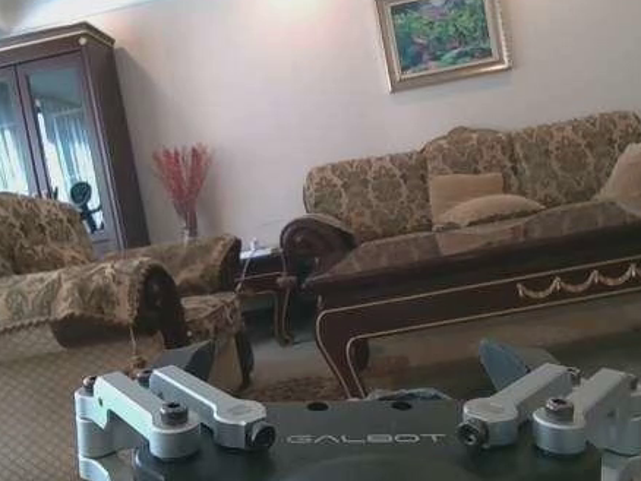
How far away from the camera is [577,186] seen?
11.076ft

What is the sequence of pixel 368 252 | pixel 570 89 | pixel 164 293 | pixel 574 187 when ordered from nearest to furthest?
pixel 164 293
pixel 368 252
pixel 574 187
pixel 570 89

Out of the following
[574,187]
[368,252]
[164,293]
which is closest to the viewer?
[164,293]

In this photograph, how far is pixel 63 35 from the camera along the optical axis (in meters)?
3.441

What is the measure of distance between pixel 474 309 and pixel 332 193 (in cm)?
193.7

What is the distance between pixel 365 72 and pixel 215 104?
1025 mm

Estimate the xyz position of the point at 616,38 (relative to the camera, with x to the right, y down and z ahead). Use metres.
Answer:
(1.905, -1.299, 3.648)

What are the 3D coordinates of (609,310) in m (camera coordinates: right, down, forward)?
(1.317, 0.319, 2.635)

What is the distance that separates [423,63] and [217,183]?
1.588 metres

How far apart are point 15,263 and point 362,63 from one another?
8.486 ft

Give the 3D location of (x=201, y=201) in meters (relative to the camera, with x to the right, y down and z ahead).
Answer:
(-0.810, -0.270, 3.912)

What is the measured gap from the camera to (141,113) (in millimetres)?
3906

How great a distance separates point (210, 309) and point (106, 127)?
2.085m

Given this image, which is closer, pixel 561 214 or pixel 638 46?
pixel 561 214

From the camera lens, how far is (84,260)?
2210 mm

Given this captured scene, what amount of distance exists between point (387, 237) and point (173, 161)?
1446 millimetres

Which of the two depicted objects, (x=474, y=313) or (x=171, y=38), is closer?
(x=474, y=313)

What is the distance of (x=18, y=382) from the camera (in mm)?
1628

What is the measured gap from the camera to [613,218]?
5.910ft

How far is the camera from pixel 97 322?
4.824 ft

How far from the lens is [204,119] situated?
3880mm

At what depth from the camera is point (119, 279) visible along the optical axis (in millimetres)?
1494

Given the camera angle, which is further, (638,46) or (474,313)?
(638,46)
